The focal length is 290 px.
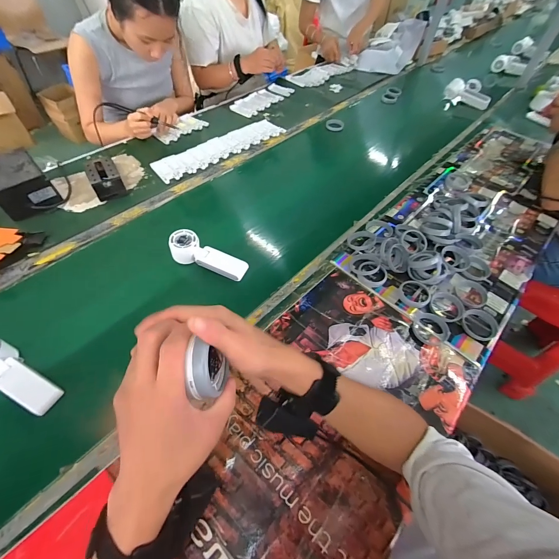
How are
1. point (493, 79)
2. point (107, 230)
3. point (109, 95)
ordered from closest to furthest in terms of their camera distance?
point (107, 230) < point (109, 95) < point (493, 79)

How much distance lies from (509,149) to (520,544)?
3.661 ft

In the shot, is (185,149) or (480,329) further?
(185,149)

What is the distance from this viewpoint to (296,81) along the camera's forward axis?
1.152 m

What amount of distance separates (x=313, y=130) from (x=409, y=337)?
5.281 ft

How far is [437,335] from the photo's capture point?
19.90 inches

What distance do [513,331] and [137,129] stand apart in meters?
1.706

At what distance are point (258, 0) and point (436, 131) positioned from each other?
997mm

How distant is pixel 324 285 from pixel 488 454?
83.4 cm

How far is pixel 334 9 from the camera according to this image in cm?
128.3

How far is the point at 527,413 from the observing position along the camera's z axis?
1163mm

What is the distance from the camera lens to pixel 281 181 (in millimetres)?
2021

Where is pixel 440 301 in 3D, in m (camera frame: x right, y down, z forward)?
(0.315, 0.043, 0.560)

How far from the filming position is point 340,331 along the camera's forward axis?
50.8cm

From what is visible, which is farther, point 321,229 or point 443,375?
point 321,229

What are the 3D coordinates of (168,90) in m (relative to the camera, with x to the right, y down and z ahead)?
(-0.406, -0.693, 1.050)

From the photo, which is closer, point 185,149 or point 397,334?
point 397,334

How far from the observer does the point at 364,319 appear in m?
0.525

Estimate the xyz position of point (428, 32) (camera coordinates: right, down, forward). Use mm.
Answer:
(635, -1054, 1226)

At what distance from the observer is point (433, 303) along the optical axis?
553 millimetres

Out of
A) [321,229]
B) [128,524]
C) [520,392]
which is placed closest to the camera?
[128,524]

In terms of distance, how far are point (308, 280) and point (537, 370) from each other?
3.106 ft

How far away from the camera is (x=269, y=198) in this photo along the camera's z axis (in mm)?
2111
